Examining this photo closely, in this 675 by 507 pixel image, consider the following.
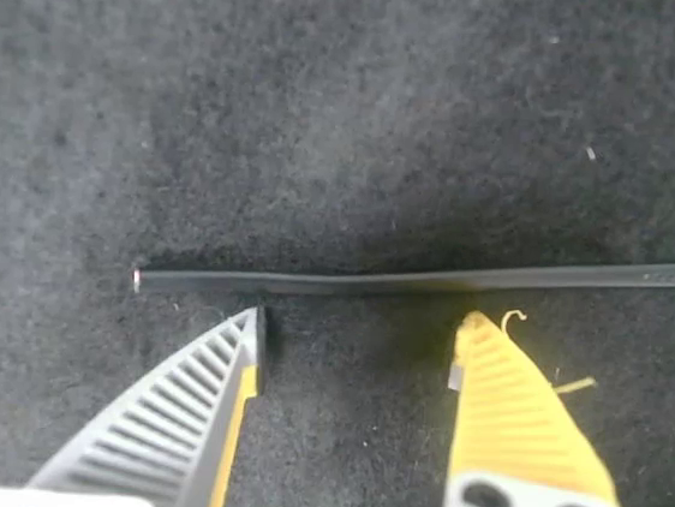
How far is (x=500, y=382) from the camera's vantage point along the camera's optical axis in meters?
0.101

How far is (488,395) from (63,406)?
0.378 ft

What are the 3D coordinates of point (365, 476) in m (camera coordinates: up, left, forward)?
(-0.060, -0.008, 0.149)

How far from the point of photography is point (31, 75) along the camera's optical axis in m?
0.131

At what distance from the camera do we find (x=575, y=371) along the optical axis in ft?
0.431

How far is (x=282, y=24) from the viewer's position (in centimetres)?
12.5

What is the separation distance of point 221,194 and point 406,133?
0.153 feet

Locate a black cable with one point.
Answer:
(424, 282)

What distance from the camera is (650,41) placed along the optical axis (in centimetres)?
12.2

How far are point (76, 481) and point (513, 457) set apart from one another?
0.212 ft

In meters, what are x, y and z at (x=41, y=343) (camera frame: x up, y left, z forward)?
(-0.024, 0.081, 0.147)

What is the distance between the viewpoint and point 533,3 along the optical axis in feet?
0.399

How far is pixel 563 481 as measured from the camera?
79mm

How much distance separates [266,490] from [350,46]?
0.120 m

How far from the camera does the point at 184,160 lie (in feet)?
0.431
